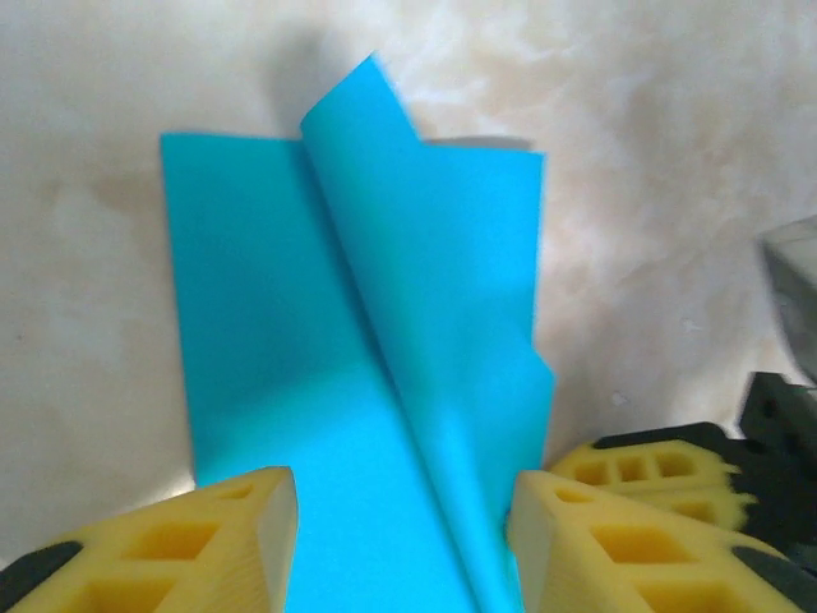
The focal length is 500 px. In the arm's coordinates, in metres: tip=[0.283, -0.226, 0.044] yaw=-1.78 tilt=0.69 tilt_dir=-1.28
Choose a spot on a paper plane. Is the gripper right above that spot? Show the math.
Paper plane: at (255, 319)
Where the gripper would land: (328, 441)
Error right in the image ≈ -0.017 m
Error up in the image ≈ 0.030 m
Image right, in the arm's axes = (cos(yaw), sin(yaw)) = (cos(-1.78), sin(-1.78)) = (-0.208, -0.978)
Image up, in the arm's axes = (-sin(yaw), cos(yaw)) = (0.978, -0.208)
Move = error right × image right + error up × image up = -0.017 × (-0.208, -0.978) + 0.030 × (0.978, -0.208) = (0.033, 0.010) m
Target = tip + move = (0.283, -0.226) + (0.033, 0.010) = (0.316, -0.216) m
Length of the move = √(0.033² + 0.010²) = 0.034 m
Lined up (within 0.02 m)? 0.034 ≥ 0.02, so no
